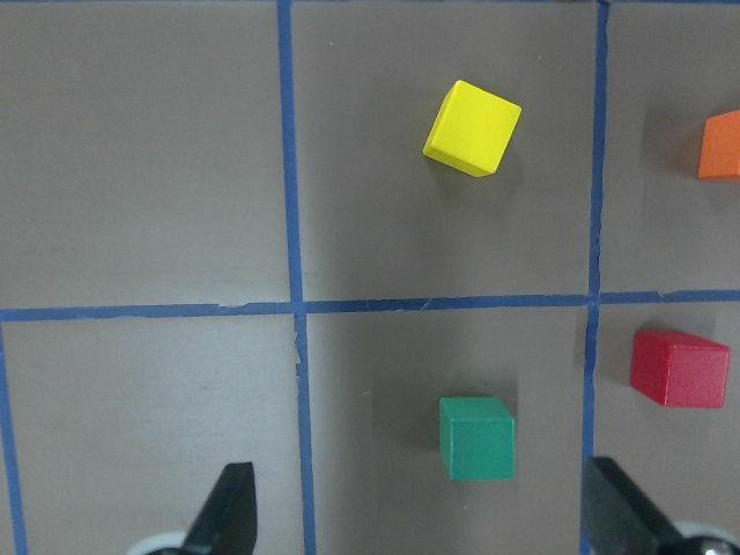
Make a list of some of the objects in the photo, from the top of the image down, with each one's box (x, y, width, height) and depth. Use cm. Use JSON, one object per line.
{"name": "yellow cube", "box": [423, 80, 98, 97], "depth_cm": 36.9}
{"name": "red cube", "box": [630, 332, 100, 76], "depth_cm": 40.2}
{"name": "green cube", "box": [439, 398, 77, 83], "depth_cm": 39.8}

